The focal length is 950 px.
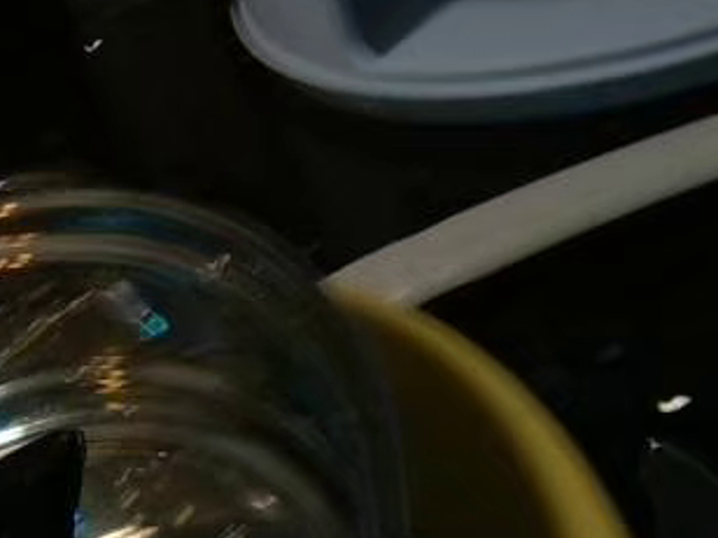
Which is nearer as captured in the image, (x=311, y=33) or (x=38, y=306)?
(x=38, y=306)

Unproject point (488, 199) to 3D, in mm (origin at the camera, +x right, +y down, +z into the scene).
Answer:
(33, -18, 252)

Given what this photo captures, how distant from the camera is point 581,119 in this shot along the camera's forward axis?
26.6 centimetres

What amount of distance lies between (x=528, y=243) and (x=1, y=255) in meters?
0.114

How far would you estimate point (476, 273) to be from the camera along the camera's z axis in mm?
216

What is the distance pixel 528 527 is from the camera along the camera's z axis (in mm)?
137

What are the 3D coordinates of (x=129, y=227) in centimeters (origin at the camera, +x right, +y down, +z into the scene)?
(-4.3, -0.8, 17.4)

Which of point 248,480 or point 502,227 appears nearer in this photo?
point 248,480

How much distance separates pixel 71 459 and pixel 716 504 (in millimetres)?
69

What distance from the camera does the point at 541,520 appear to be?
0.136 meters

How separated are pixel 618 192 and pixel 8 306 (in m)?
0.136

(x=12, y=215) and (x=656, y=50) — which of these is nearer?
(x=12, y=215)

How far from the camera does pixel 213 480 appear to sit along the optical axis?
0.546 ft

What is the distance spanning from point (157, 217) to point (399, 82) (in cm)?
12.5

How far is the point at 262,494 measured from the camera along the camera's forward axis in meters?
0.160

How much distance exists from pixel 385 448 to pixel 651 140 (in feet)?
0.473

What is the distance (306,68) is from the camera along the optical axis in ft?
0.984

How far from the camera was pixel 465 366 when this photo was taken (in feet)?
0.541

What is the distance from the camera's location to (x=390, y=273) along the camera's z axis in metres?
0.224

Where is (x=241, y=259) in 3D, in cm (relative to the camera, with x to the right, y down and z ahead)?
(-2.1, -0.2, 16.4)

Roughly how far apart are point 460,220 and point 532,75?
53 mm
